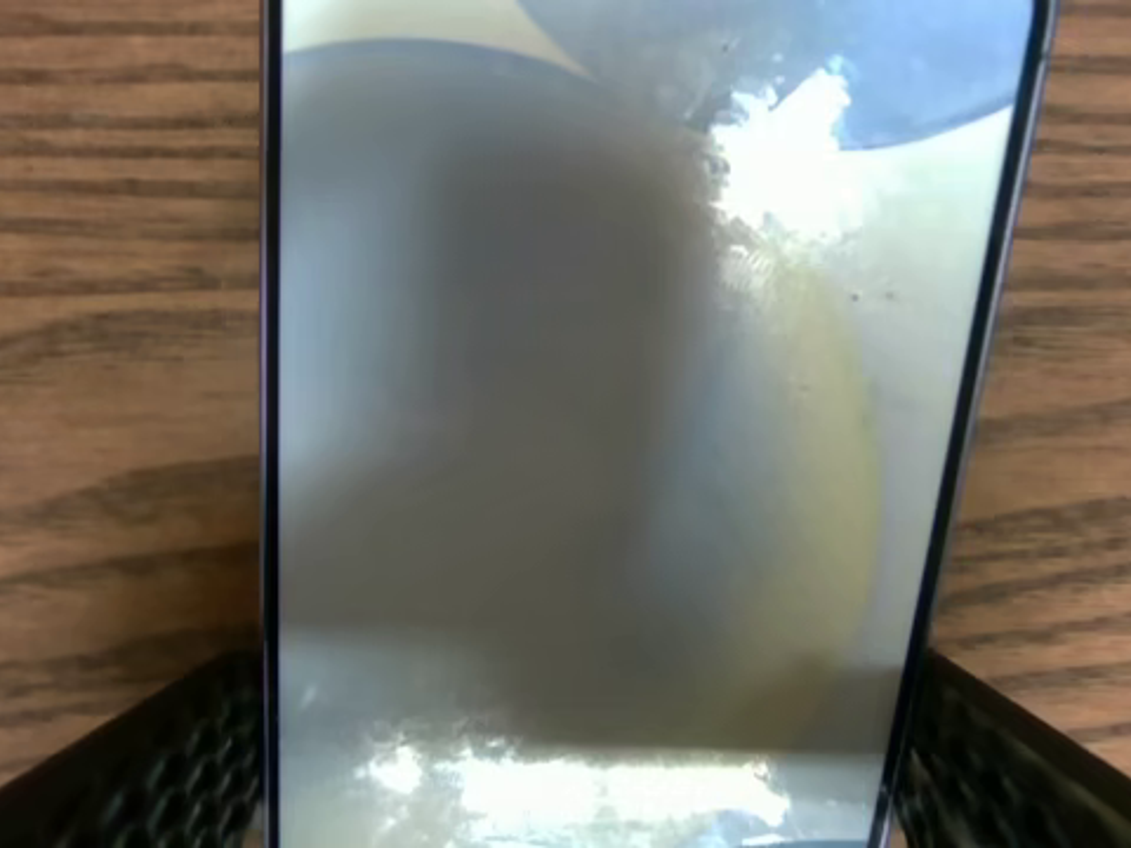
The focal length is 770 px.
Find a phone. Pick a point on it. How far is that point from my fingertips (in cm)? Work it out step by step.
Where the fingertips would meet: pixel (555, 696), depth ≈ 9.5 cm
Phone: pixel (642, 210), depth ≈ 7.5 cm
Forward = object depth - fingertip depth = 7.5 - 9.5 = -2.0 cm
Right of the fingertips ≈ 0.9 cm
Down from the fingertips ≈ -5.5 cm
Straight-line distance = √(forward² + right² + down²) = √((-2.0)² + 0.9² + (-5.5)²) = 5.9 cm
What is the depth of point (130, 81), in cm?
8.1
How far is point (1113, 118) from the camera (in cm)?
8.1
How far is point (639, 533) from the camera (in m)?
0.08
